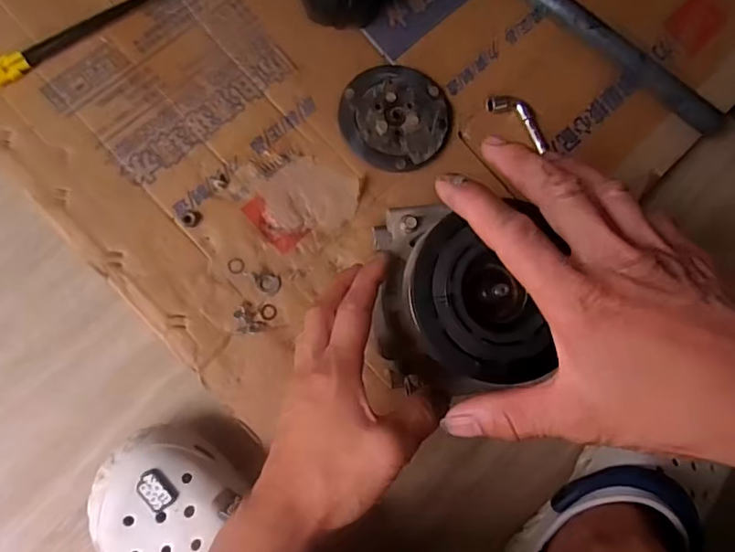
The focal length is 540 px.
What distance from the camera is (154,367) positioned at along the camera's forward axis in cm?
46.1

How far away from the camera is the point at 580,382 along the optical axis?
23.3 centimetres

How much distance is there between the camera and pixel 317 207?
48.8 cm

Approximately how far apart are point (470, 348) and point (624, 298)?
9.8 centimetres

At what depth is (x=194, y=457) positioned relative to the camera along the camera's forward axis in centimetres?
41.0

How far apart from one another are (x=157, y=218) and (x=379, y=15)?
28.2cm

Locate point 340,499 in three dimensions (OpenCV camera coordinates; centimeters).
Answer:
(-1.4, 11.6, 27.9)

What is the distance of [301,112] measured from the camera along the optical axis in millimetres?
499

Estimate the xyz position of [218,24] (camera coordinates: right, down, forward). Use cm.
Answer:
(-13.6, -23.0, 49.2)

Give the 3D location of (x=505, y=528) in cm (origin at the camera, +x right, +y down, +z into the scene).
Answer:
(12.8, 23.3, 49.7)

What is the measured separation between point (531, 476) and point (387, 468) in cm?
27.3

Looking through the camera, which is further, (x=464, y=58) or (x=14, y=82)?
(x=464, y=58)

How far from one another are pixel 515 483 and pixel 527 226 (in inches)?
13.66

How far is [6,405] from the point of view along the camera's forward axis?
0.444m

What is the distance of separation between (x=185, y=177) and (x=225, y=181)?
0.113 feet

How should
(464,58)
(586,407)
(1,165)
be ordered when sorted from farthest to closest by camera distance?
(464,58)
(1,165)
(586,407)

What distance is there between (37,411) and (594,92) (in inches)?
22.66

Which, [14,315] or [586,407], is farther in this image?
[14,315]

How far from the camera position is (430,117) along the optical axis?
496 millimetres

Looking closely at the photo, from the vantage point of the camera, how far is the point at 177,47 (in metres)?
0.487

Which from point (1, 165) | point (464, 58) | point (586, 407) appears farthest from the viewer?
point (464, 58)

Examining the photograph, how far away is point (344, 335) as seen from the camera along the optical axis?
31.1 centimetres
